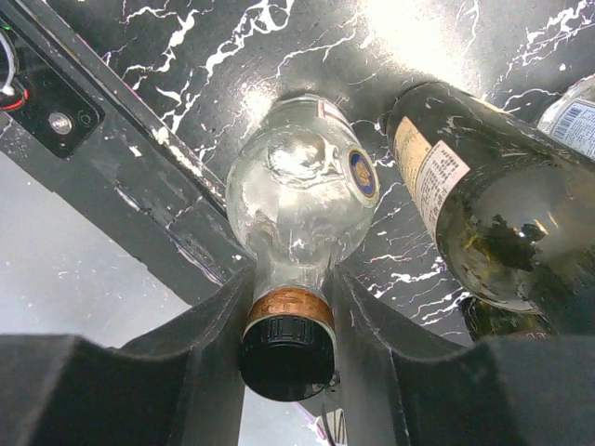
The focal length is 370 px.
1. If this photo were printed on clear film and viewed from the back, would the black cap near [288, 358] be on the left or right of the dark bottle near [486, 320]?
right
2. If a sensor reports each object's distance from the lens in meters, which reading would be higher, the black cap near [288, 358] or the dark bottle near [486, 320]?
the dark bottle
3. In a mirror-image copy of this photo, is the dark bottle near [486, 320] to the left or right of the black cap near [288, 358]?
left
